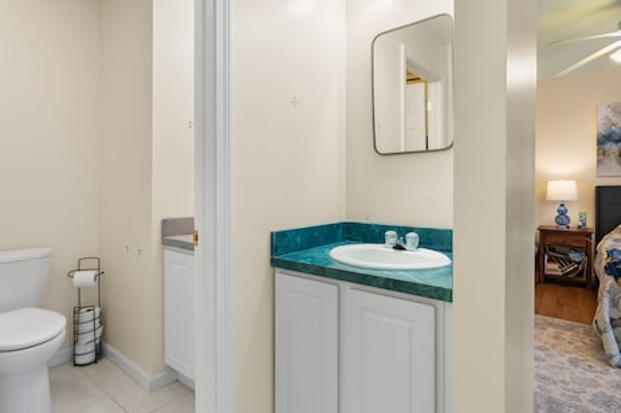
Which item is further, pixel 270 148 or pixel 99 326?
pixel 99 326

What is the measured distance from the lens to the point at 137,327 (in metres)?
2.11

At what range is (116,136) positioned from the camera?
7.39ft

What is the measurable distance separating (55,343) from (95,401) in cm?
44

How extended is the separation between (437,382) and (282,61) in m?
1.33

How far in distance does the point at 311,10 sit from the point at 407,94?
615mm

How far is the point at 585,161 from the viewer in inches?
156

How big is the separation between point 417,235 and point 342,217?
452 millimetres

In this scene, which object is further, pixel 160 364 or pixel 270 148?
pixel 160 364

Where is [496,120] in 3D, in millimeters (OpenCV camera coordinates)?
(437, -203, 784)

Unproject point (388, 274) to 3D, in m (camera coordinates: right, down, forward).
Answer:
(0.26, 0.22, 1.16)

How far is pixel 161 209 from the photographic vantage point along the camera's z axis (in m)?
1.99

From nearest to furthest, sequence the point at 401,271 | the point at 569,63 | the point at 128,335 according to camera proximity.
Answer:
the point at 401,271, the point at 128,335, the point at 569,63

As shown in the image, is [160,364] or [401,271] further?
[160,364]

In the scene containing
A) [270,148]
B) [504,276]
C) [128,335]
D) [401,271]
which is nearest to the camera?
[504,276]

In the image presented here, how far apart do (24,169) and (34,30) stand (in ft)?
2.86

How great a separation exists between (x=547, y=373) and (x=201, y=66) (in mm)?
2594

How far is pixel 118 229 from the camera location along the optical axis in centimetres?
225

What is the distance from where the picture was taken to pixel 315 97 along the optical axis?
1.68m

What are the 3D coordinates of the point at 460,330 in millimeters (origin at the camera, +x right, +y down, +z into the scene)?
(380, 310, 877)

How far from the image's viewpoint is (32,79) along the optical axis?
2.17m

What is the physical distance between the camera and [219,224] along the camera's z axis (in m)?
1.25

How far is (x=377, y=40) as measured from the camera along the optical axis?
1720 millimetres
